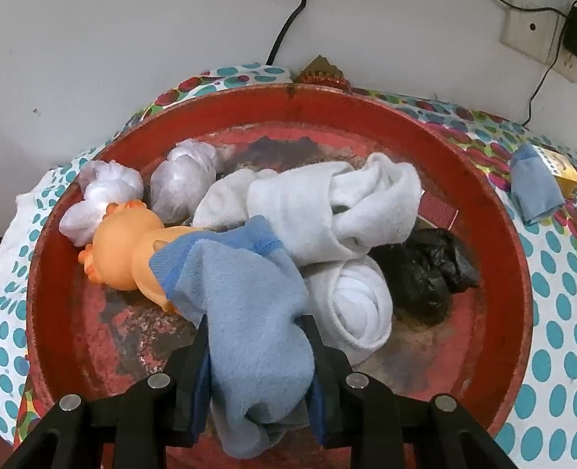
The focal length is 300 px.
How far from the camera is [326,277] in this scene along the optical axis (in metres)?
0.134

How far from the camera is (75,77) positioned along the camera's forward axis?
335mm

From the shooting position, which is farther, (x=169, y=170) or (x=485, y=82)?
(x=485, y=82)

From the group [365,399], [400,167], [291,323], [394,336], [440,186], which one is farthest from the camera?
[440,186]

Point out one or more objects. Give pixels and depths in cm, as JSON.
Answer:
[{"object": "light blue sock", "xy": [255, 320], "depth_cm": 9.4}, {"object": "orange rubber toy", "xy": [122, 252], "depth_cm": 14.2}, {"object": "red basin", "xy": [500, 227], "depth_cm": 17.2}, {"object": "black bag", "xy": [425, 267], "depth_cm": 15.1}]

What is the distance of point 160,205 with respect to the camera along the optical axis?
0.567 feet

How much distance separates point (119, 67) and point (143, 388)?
17.22 inches

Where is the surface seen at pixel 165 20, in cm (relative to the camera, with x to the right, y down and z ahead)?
(-14.5, -27.1, 28.4)

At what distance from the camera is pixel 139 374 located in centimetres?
14.1

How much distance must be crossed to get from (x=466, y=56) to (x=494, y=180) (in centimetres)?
17.2

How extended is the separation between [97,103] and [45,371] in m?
0.437

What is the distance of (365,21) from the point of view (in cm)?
27.8

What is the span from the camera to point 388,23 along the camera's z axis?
0.899 ft

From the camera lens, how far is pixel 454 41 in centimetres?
27.2

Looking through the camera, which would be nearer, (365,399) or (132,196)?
(365,399)

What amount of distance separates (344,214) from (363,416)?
0.261ft

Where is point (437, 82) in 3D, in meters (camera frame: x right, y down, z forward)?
(0.198, -0.198, 0.323)

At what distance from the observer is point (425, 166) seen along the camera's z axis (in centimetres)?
23.5
